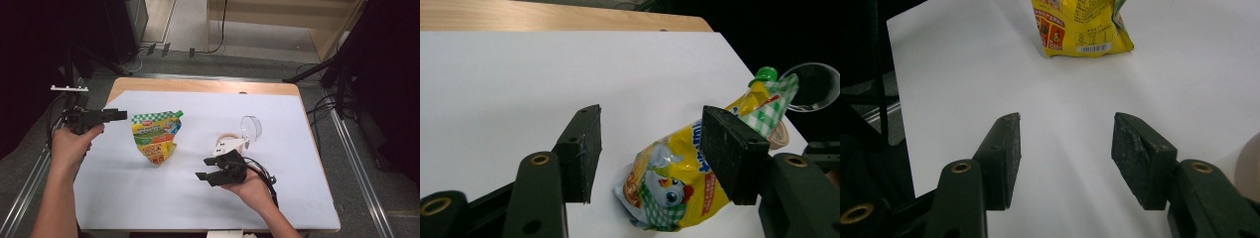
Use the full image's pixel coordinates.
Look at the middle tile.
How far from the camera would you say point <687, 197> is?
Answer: Close to 7.3in.
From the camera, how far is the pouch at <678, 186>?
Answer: I'd estimate 7.7in.
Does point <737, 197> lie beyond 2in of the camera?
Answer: Yes.
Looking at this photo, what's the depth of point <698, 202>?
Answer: Roughly 7.0in from the viewpoint.
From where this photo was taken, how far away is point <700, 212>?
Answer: 7.0in, roughly.
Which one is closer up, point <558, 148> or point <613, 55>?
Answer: Point <558, 148> is nearer.
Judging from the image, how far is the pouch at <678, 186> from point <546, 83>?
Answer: My estimate is 8.4in.
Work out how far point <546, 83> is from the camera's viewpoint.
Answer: That's 11.4in.
